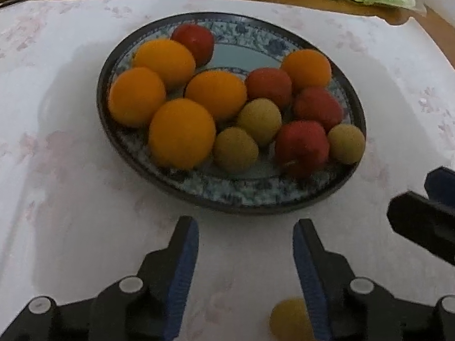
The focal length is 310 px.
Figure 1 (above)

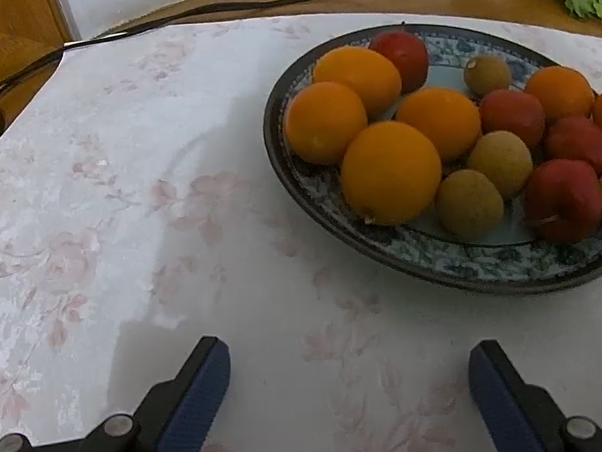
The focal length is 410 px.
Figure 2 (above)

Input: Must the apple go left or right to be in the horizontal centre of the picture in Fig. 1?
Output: left
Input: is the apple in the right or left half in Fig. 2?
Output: right
